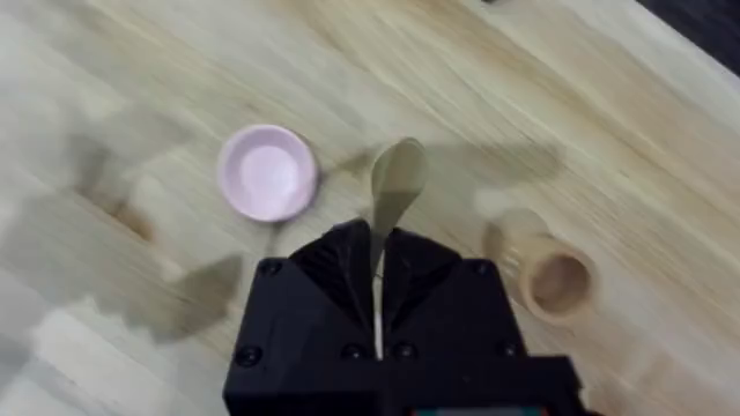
Query: Compute the depth of the pink plate at [268, 172] in camera coordinates. I need it in millimetres. Digits only.
Result: 354
Query: Would the pink plate at [268, 172] make it through a 100 mm-wide passage? Reply YES or NO.
Result: YES
Query: What depth does the camera see the tan container at [557, 281] at? I need it in millimetres. Digits only.
Result: 323
